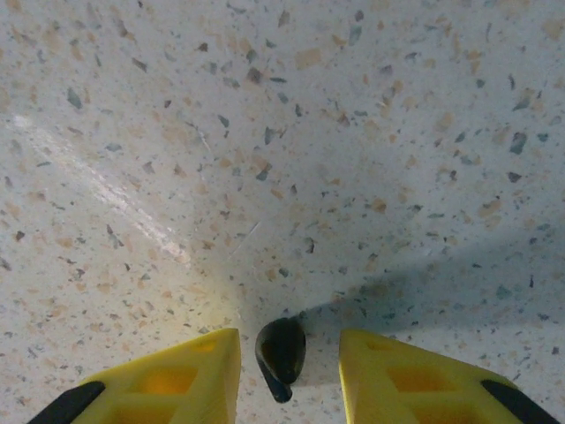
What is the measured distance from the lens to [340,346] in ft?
0.289

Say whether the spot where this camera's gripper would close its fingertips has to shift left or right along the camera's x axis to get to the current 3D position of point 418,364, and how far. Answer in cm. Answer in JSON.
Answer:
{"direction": "right", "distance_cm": 2.6}

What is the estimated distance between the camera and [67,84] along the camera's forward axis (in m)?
0.075

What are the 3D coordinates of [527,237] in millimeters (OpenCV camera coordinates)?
(60, 5, 84)

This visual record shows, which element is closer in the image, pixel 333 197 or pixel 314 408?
pixel 333 197

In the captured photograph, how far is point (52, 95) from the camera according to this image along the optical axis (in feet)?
0.250

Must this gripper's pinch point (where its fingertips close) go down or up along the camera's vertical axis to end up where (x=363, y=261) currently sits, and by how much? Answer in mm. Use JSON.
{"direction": "up", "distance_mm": 23}

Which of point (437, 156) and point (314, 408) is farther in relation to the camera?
point (314, 408)

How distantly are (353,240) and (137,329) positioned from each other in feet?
0.227

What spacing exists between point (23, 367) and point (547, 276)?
6.26 inches

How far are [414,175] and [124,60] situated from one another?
6.8 centimetres

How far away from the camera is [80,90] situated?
0.075 meters

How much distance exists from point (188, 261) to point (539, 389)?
0.366ft

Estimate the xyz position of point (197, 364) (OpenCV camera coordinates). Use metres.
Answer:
(-0.018, 0.030, 0.070)

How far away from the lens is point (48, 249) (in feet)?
0.304

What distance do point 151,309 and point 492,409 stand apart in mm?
84

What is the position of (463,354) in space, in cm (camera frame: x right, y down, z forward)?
(5.2, 4.1, 10.0)

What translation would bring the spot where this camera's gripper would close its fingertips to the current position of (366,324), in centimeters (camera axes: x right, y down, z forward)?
(2.2, -0.4, 0.4)

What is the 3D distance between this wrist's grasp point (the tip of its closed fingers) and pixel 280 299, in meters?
0.012

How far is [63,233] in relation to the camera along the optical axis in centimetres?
9.0

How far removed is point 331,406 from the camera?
11.2 centimetres

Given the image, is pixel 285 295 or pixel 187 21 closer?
pixel 187 21

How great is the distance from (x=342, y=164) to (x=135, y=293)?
6.7cm

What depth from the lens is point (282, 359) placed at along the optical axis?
8.6 centimetres

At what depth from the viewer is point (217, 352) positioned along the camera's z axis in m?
0.075
